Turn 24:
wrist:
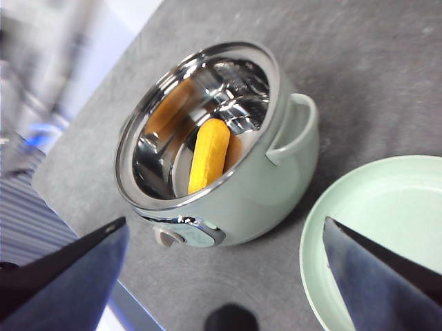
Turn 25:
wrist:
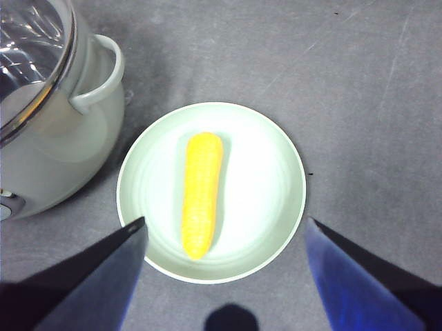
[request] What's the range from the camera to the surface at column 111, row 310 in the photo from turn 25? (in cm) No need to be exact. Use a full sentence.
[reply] The z-distance from the camera to the surface at column 111, row 310 in the photo from turn 25 is 10 centimeters.
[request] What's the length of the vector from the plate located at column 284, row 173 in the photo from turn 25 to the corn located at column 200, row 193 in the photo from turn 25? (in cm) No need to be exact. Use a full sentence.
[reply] The segment joining the plate located at column 284, row 173 in the photo from turn 25 and the corn located at column 200, row 193 in the photo from turn 25 has a length of 10 centimeters.
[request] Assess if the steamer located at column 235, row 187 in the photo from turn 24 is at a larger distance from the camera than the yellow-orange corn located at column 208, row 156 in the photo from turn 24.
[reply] no
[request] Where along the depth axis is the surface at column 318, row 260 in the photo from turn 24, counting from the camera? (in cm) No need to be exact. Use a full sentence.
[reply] The estimated depth of the surface at column 318, row 260 in the photo from turn 24 from the camera is 33 centimeters.
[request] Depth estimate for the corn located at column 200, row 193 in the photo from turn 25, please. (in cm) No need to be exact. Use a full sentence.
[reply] From the lens, the corn located at column 200, row 193 in the photo from turn 25 is about 31 centimeters away.
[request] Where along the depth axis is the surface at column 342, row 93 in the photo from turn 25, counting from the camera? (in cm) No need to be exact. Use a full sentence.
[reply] In camera coordinates, the surface at column 342, row 93 in the photo from turn 25 has a depth of 39 centimeters.
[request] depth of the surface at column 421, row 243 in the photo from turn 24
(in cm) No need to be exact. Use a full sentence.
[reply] The camera is separated from the surface at column 421, row 243 in the photo from turn 24 by 29 centimeters.
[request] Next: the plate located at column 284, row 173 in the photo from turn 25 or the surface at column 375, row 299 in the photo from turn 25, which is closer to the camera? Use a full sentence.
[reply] Of the plate located at column 284, row 173 in the photo from turn 25 and the surface at column 375, row 299 in the photo from turn 25, the camera is closer to the surface at column 375, row 299 in the photo from turn 25.
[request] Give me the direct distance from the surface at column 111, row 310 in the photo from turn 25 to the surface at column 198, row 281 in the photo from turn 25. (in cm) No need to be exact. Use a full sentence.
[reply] The 3D distance between the surface at column 111, row 310 in the photo from turn 25 and the surface at column 198, row 281 in the photo from turn 25 comes to 21 centimeters.
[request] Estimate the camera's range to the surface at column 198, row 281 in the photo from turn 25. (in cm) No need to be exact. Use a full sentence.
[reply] Measured from the camera, the surface at column 198, row 281 in the photo from turn 25 is 30 centimeters away.
